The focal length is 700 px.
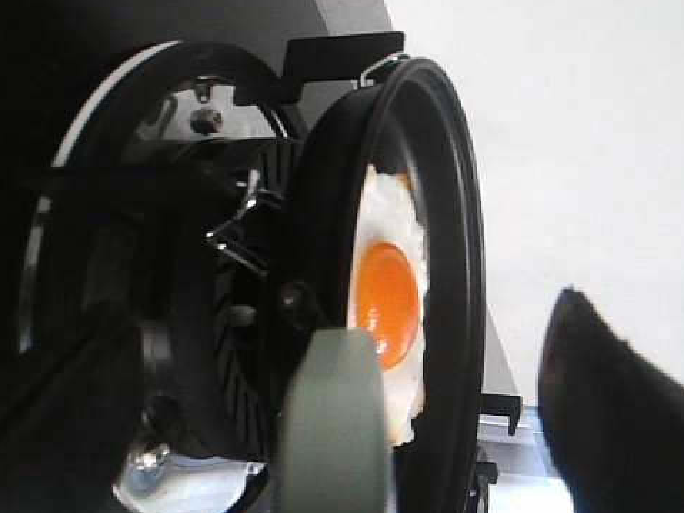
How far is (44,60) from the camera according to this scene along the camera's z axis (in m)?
0.18

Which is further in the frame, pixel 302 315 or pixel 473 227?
pixel 473 227

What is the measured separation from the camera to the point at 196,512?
23.9 centimetres

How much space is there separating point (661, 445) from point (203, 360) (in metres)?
0.14

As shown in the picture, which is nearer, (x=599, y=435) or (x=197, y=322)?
(x=599, y=435)

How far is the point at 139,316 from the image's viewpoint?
19.8cm

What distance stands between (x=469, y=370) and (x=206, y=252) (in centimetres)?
14.1

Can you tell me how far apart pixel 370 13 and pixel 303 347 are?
1.093ft

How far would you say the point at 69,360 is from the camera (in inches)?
3.46

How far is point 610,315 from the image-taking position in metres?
0.85

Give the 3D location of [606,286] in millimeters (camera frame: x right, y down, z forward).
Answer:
(295, 33, 782)

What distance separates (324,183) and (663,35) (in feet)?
1.21

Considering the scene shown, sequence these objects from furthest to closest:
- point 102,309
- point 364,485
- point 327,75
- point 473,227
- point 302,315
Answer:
1. point 473,227
2. point 327,75
3. point 302,315
4. point 102,309
5. point 364,485

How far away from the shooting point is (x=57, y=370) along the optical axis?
0.281ft

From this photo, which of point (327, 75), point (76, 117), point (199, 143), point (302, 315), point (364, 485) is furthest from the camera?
point (327, 75)

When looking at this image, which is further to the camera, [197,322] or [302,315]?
[197,322]

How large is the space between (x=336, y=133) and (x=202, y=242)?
0.05m

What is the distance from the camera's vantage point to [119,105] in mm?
193

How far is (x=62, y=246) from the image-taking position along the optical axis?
0.17 meters

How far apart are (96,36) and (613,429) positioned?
17.6 centimetres

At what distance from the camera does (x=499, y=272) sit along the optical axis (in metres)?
0.81

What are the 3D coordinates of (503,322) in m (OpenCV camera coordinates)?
(0.215, 0.087, 0.935)

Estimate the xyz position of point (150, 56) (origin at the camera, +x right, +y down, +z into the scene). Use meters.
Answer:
(-0.057, -0.060, 0.209)
